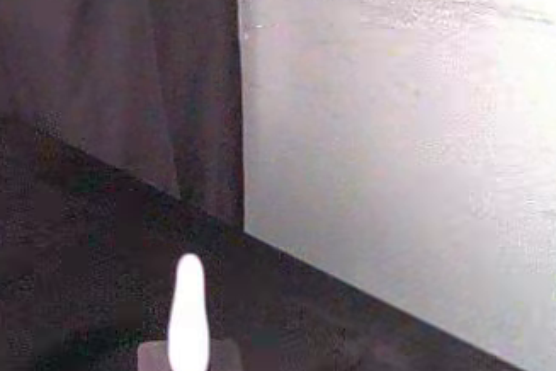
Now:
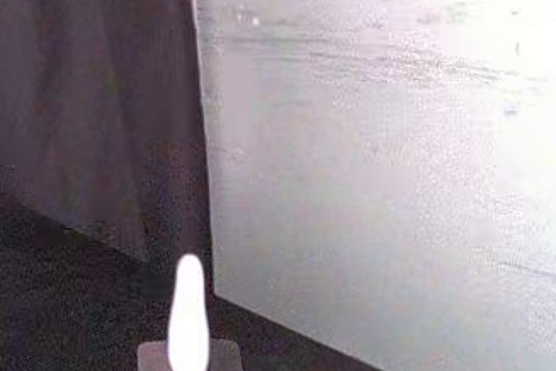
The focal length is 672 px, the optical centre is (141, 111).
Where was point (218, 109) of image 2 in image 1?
[255, 45]
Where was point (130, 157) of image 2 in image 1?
[163, 91]
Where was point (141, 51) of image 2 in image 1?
out of view
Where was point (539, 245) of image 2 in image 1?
out of view
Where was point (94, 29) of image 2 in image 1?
out of view
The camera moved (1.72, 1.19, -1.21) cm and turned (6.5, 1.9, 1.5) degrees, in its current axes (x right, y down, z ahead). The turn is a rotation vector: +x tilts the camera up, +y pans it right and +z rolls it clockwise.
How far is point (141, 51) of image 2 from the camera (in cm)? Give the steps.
Match in image 1: out of view, so can't triangulate
Depth ≈ 88.3 cm
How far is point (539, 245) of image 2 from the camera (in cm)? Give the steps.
Match in image 1: out of view, so can't triangulate
Depth ≈ 64.3 cm
